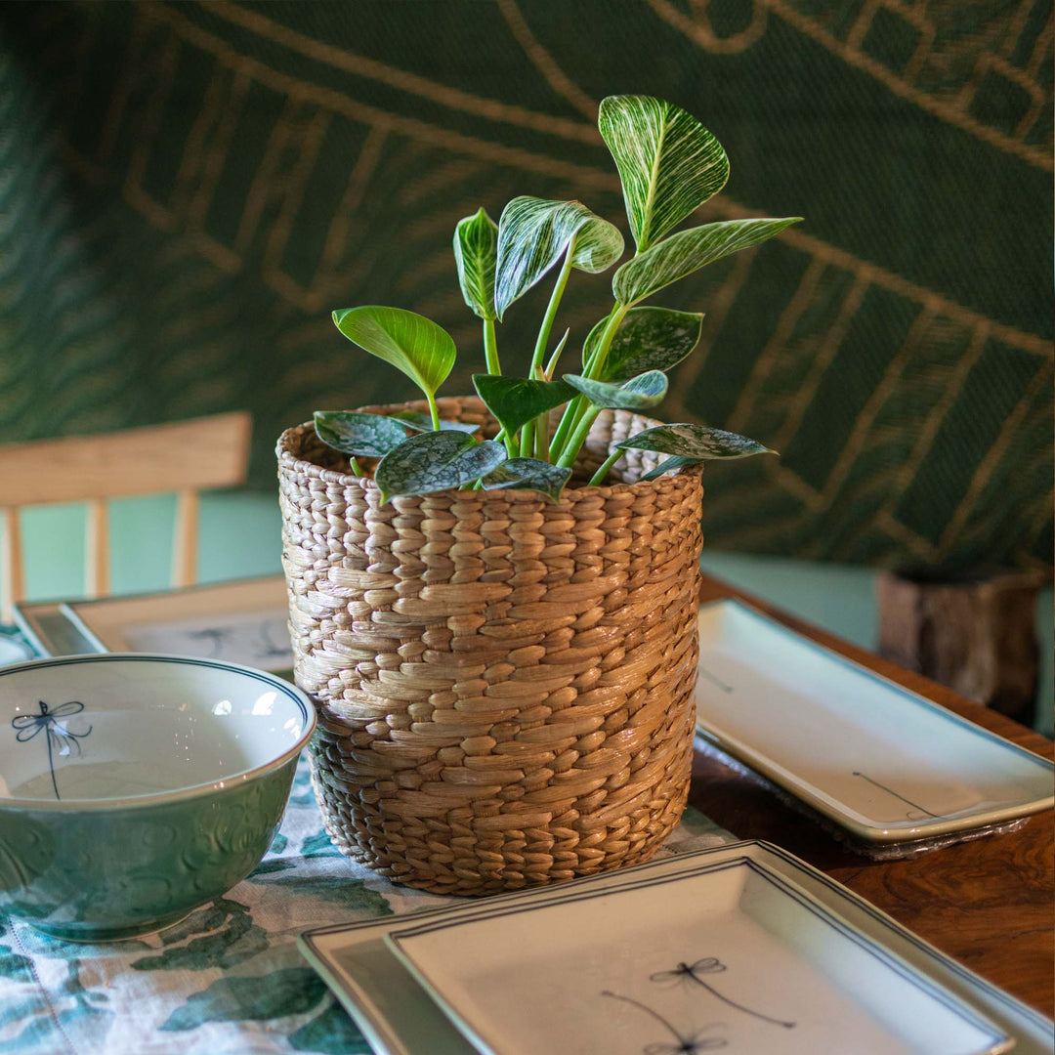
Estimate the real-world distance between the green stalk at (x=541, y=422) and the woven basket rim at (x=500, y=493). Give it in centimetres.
~10.3 centimeters

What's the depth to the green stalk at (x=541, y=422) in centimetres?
~83.5 centimeters

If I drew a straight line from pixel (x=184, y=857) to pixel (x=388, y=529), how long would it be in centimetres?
~17.4 centimeters

